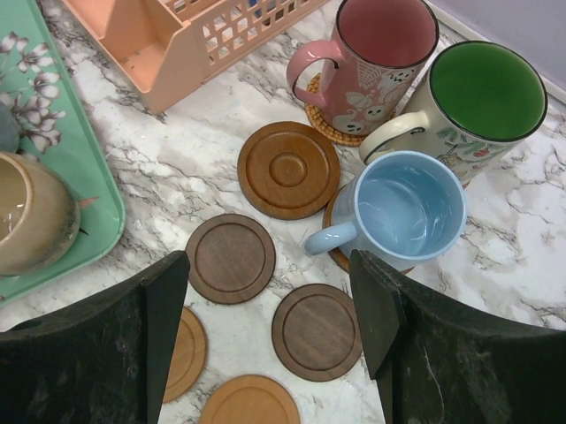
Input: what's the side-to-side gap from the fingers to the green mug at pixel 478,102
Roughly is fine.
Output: Looks like 20 cm right.
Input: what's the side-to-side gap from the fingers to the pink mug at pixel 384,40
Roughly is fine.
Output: Looks like 11 cm right.
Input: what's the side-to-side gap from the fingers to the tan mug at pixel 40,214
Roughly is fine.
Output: Looks like 18 cm left.
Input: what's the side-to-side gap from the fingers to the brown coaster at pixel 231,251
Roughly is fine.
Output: Looks like 4 cm left.
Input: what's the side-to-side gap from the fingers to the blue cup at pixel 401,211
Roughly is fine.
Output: Looks like 13 cm right.
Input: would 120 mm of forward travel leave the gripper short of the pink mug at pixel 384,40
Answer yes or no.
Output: Yes.
